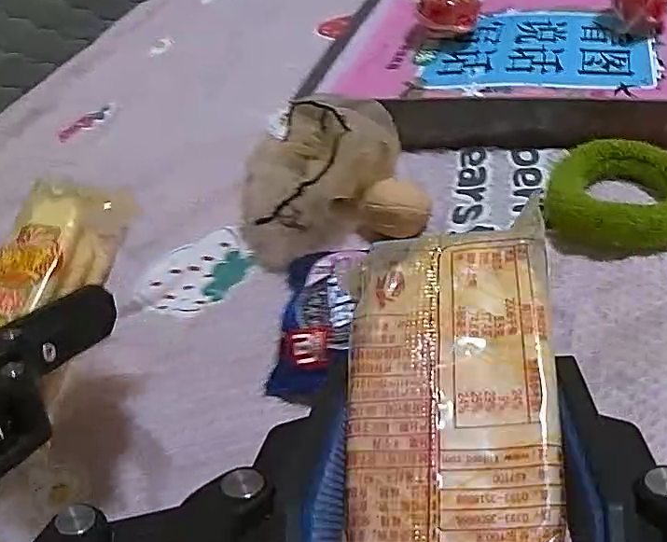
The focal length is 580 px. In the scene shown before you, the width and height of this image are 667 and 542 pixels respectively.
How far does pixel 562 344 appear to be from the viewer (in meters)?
0.212

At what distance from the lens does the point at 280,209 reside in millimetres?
275

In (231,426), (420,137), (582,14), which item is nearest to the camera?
(231,426)

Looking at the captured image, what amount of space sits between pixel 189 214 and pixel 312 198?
0.385 ft

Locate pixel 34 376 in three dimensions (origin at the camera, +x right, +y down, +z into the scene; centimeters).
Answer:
(-7.5, 2.7, 12.7)

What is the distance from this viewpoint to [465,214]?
0.290m

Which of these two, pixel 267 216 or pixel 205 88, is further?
pixel 205 88

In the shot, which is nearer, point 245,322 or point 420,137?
point 245,322

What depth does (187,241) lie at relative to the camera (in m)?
0.336

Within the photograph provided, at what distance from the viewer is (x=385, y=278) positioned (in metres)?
0.119

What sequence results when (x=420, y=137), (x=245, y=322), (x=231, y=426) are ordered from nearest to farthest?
1. (x=231, y=426)
2. (x=245, y=322)
3. (x=420, y=137)

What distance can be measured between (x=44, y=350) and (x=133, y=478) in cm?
10.2

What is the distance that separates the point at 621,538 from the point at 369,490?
4.6 centimetres

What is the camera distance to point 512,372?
0.099 m

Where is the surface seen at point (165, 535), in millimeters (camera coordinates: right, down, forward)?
(-27, 39, 77)

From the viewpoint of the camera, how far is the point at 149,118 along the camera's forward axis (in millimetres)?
462

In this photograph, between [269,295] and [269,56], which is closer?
[269,295]

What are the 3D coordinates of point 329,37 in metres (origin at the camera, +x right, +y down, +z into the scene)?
(-0.009, -0.208, 0.489)

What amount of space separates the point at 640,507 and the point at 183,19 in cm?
68.2

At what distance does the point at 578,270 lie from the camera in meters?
0.235

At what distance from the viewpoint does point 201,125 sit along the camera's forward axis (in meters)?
0.430

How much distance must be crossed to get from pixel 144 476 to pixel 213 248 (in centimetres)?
13.9

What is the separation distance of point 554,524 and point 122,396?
22.9 cm
